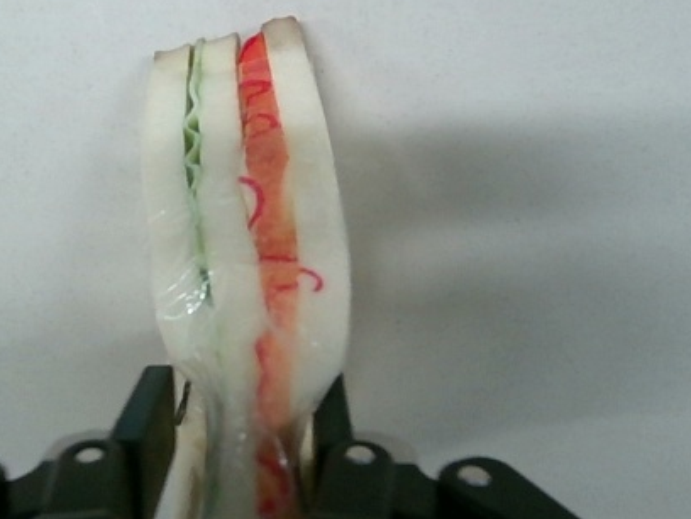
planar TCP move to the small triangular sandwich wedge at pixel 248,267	0.002 metres right and 0.037 metres up
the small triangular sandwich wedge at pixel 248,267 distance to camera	0.148 metres
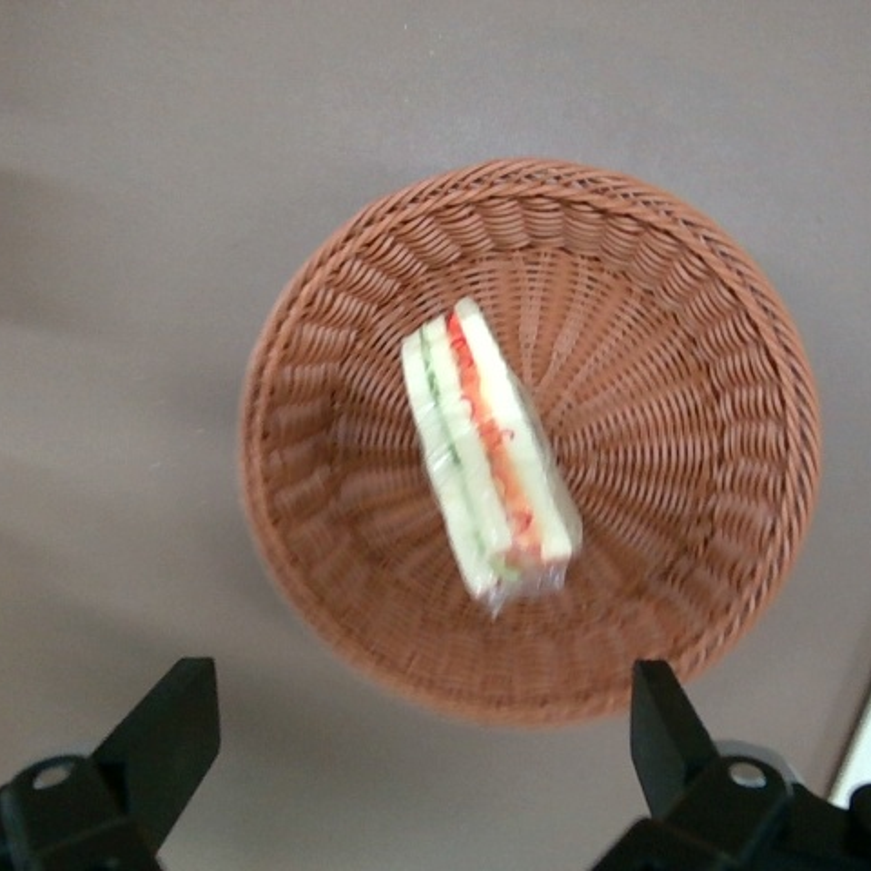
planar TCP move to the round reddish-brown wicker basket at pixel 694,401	0.130 metres right and 0.038 metres up
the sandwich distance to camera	0.309 metres
